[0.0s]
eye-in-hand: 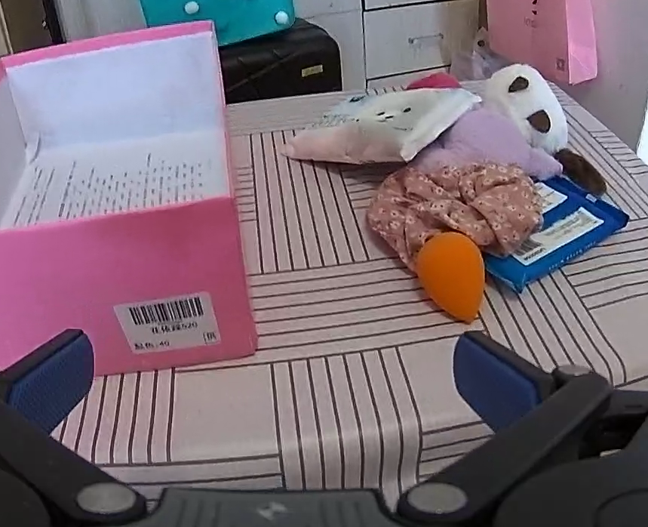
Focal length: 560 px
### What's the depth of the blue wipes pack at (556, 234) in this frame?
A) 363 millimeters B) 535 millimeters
A

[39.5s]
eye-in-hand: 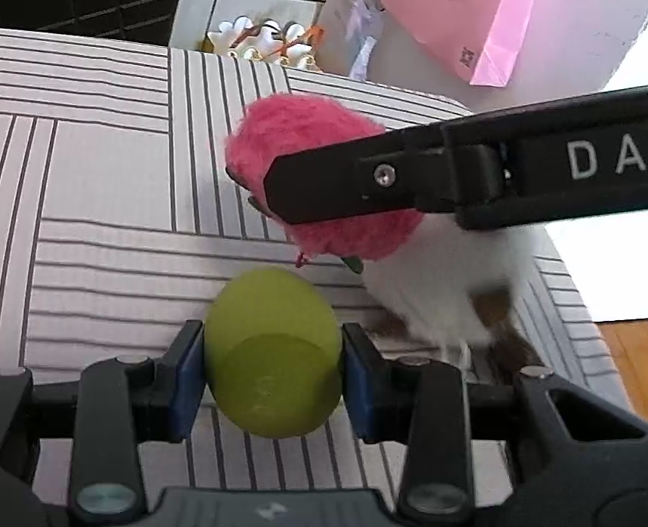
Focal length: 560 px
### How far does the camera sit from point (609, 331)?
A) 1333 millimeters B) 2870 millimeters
A

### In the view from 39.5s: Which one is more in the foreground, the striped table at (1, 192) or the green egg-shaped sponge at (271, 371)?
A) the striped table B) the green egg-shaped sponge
B

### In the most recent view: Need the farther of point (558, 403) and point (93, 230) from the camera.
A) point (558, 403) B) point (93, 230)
B

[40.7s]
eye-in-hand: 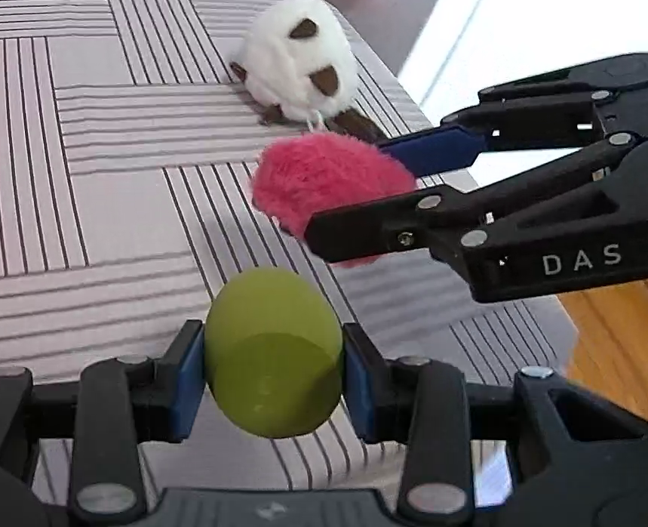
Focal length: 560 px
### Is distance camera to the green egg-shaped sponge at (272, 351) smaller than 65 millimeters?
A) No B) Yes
A

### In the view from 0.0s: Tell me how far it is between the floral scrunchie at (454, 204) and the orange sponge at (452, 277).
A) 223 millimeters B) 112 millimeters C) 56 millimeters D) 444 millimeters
C

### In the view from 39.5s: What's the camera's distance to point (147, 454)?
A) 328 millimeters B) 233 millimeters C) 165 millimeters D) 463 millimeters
C

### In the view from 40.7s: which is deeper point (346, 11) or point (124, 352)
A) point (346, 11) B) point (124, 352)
A

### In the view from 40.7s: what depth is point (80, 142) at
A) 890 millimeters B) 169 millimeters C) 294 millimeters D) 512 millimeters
C

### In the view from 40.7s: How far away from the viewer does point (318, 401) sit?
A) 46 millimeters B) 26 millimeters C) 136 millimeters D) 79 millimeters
C

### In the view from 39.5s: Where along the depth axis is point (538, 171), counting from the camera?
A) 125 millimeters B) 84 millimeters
B

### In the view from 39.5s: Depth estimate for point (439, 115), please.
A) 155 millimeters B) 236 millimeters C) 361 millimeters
C

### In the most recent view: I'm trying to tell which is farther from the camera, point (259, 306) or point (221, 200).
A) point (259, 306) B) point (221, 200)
B

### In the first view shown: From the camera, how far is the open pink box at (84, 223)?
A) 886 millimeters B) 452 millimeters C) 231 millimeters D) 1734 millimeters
C

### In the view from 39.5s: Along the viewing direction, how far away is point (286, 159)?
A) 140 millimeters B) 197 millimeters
A

